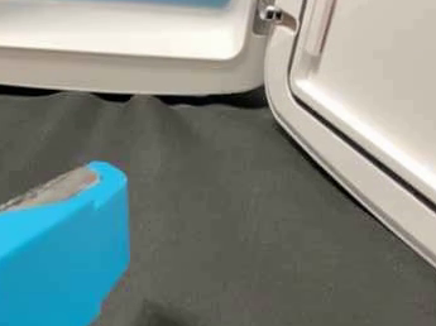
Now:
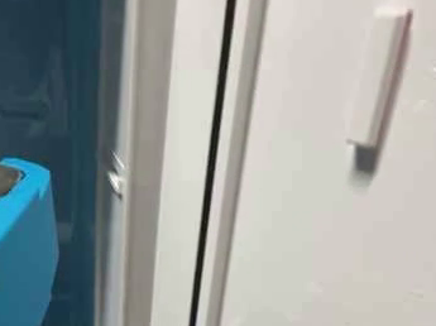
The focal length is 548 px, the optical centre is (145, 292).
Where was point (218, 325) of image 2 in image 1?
out of view
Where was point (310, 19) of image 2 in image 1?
out of view
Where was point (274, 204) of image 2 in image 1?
out of view
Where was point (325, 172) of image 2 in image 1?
out of view
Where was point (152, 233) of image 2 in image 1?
out of view
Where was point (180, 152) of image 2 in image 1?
out of view
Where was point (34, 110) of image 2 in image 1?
out of view
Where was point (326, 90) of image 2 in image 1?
out of view
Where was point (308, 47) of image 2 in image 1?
out of view
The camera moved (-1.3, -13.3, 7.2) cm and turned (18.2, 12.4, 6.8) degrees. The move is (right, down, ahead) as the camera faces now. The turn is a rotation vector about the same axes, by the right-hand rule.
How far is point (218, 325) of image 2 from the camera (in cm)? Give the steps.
In image 1: out of view, so can't triangulate
Estimated depth ≈ 23.1 cm
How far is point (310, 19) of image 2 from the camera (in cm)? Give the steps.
In image 1: out of view, so can't triangulate
Estimated depth ≈ 16.8 cm
